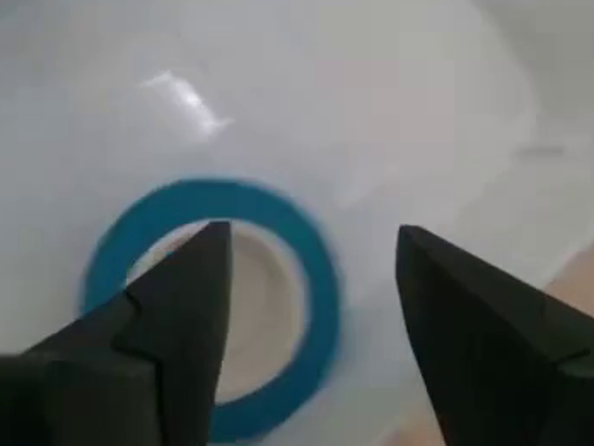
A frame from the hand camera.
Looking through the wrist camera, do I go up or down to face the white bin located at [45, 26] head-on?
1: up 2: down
1: up
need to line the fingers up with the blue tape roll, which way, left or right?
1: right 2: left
2: left
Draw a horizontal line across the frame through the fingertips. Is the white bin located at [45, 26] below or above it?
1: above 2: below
1: above
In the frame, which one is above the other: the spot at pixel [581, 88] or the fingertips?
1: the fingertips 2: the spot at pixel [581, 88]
2: the spot at pixel [581, 88]
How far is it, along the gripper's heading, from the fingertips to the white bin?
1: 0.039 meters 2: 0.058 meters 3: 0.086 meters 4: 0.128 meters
2: 0.058 meters
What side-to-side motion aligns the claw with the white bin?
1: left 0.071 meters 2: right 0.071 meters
1: left 0.071 meters
